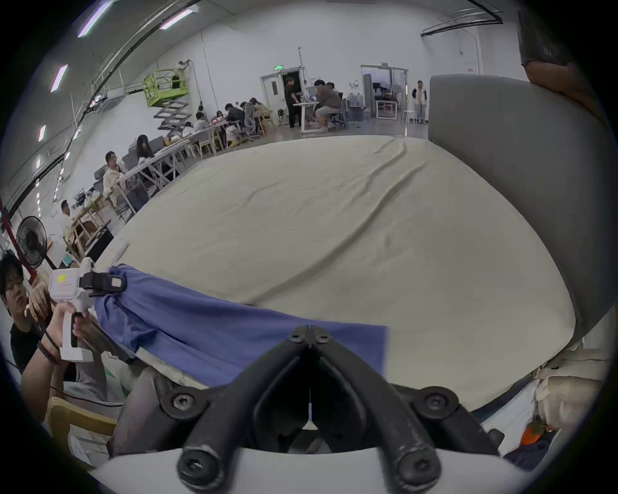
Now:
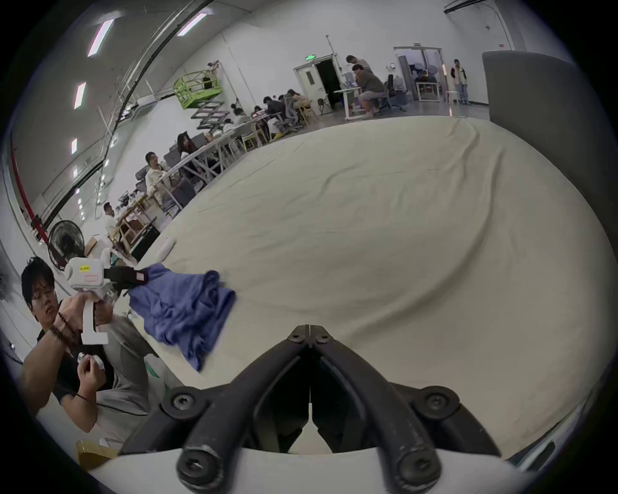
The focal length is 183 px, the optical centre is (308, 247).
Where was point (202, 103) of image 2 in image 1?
[167, 102]
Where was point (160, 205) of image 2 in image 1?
[115, 208]
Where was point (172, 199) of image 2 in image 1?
[126, 202]
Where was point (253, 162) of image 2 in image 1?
[205, 170]
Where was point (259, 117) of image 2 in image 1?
[218, 124]
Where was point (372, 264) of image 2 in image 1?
[262, 259]
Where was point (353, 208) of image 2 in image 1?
[262, 218]
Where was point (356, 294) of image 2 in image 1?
[247, 279]
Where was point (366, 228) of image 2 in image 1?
[265, 234]
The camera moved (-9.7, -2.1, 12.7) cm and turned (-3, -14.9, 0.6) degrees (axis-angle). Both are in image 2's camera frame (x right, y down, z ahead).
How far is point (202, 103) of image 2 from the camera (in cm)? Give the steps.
Match in image 1: (167, 102)
Lens distortion: too large to triangulate
Depth ≈ 459.8 cm
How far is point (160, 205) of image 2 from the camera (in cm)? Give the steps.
Match in image 1: (115, 208)
Lens distortion: too large to triangulate
Depth ≈ 205.4 cm
